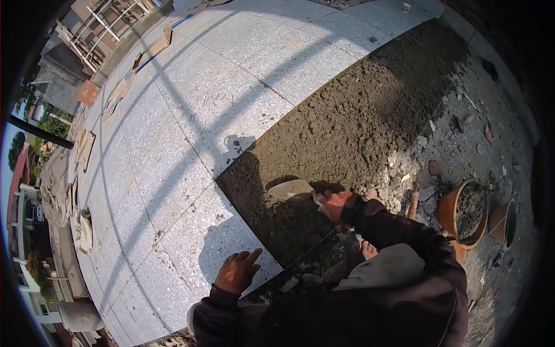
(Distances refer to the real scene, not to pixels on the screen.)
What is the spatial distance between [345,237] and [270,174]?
32.9cm

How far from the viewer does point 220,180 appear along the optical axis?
0.654m

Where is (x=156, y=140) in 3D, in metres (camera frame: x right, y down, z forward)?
(-0.601, -0.240, 0.754)

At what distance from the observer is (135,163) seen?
785 mm

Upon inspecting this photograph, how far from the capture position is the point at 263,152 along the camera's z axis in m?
0.631

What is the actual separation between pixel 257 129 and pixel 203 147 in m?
0.236

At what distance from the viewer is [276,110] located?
0.618 metres

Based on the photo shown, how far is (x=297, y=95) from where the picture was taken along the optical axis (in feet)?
1.996

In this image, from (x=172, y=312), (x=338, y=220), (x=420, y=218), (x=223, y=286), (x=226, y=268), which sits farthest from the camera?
(x=172, y=312)

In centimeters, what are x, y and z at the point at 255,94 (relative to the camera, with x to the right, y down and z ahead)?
(-7.3, -37.1, 65.1)

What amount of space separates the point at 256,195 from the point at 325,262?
0.334m

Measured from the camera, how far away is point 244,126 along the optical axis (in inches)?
25.09

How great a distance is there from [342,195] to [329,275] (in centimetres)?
29.4

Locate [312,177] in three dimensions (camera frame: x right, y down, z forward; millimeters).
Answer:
(125, -30, 565)

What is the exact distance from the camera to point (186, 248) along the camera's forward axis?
0.628 m

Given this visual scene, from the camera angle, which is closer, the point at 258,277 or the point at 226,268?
the point at 226,268

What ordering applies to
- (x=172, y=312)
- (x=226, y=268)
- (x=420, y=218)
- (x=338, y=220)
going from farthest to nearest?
(x=172, y=312) > (x=420, y=218) > (x=338, y=220) > (x=226, y=268)

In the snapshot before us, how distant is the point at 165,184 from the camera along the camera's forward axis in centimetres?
69.7

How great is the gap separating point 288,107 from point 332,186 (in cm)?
32.6

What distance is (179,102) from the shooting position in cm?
75.9

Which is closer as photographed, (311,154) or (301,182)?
(301,182)

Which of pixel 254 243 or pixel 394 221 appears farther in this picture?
pixel 254 243

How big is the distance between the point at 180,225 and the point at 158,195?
201 millimetres
